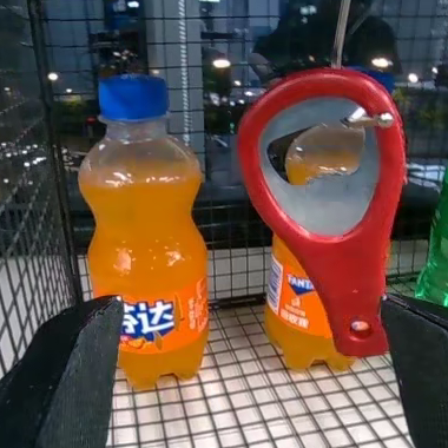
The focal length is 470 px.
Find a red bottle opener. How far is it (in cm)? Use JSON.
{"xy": [333, 223], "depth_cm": 13.1}
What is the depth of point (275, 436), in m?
0.229
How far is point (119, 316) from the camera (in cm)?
10.1
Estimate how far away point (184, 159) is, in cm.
22.7
